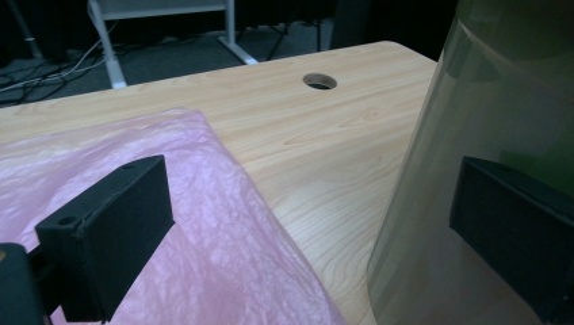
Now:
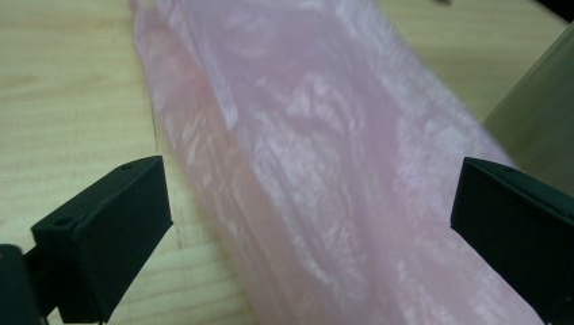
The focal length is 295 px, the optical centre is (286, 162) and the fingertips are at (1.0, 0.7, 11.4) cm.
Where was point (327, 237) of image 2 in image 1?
out of view
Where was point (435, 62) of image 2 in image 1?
[312, 179]
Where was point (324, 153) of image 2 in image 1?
out of view
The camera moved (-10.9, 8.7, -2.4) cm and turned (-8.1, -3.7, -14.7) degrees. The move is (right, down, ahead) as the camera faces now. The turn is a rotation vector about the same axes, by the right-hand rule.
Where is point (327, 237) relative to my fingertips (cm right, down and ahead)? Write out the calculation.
In image 1: out of view, so can't triangulate
Depth ~ 15.5 cm
Right of the camera = (x - centre x) * depth / focal length = (327 - 286) * 15.5 / 295 = 2.2 cm
Down from the camera = (y - centre y) * depth / focal length = (237 - 162) * 15.5 / 295 = 3.9 cm
From the fingertips = (right, down, depth) - fingertips = (2.2, 3.9, 15.5) - (1.0, 0.7, 11.4) = (1.2, 3.2, 4.1) cm
Between the fingers? no
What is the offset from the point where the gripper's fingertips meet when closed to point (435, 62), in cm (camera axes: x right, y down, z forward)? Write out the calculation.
In image 1: (312, 179)
Lens distortion: small
Corrected for the turn = (312, 179) rotated by (8.1, 3.7, 14.7) degrees = (331, 146)
Disparity in x = 331 - 435 = -104 px
Pixels from centre = 331 - 286 = 45 px
Depth = (focal length * move right - pixels from centre * move ahead) / disparity = (295 * (-10.9) - 45 * (-2.4)) / (-104) = (-3215.5 - (-108)) / (-104) = -3107.5 / (-104) = 29.9 cm
Right of the camera = (x - centre x) * depth / focal length = (435 - 286) * 29.9 / 295 = 15.1 cm
Down from the camera = (y - centre y) * depth / focal length = (62 - 162) * 29.9 / 295 = -10.1 cm
From the fingertips = (right, down, depth) - fingertips = (15.1, -10.1, 29.9) - (1.0, 0.7, 11.4) = (14.1, -10.8, 18.5) cm
Between the fingers? no
